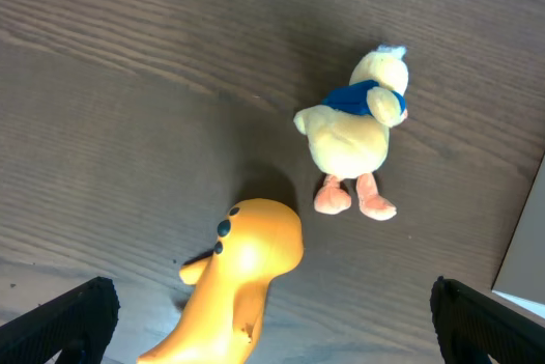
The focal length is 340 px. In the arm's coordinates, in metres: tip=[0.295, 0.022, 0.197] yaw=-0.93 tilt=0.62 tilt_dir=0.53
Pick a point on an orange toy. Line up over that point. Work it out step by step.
Orange toy: at (258, 250)
Where the gripper would land: (254, 257)
Gap right in the image ~ 0.002 m
Gap up in the image ~ 0.005 m
Image right, in the arm's axes = (cos(yaw), sin(yaw)) = (cos(-0.93), sin(-0.93)) = (0.598, -0.802)
Image up, in the arm's axes = (-sin(yaw), cos(yaw)) = (0.802, 0.598)
Move = gap right * image right + gap up * image up = 0.002 * (0.598, -0.802) + 0.005 * (0.802, 0.598) = (0.005, 0.001) m
New position = tip + move = (0.295, 0.022) + (0.005, 0.001) = (0.300, 0.023) m
Length of the move = sqrt(0.005**2 + 0.001**2) = 0.005 m
Lined up before the move (within 0.02 m)? 0.005 < 0.02, so yes
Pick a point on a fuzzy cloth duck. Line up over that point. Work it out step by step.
Fuzzy cloth duck: at (345, 126)
Where the gripper would land: (254, 257)
Gap right in the image ~ 0.067 m
Gap up in the image ~ 0.098 m
Image right, in the arm's axes = (cos(yaw), sin(yaw)) = (cos(-0.93), sin(-0.93)) = (0.598, -0.802)
Image up, in the arm's axes = (-sin(yaw), cos(yaw)) = (0.802, 0.598)
Move = gap right * image right + gap up * image up = 0.067 * (0.598, -0.802) + 0.098 * (0.802, 0.598) = (0.119, 0.005) m
New position = tip + move = (0.295, 0.022) + (0.119, 0.005) = (0.414, 0.027) m
Length of the move = sqrt(0.119**2 + 0.005**2) = 0.119 m
Lined up before the move (within 0.02 m)? 0.119 >= 0.02, so no
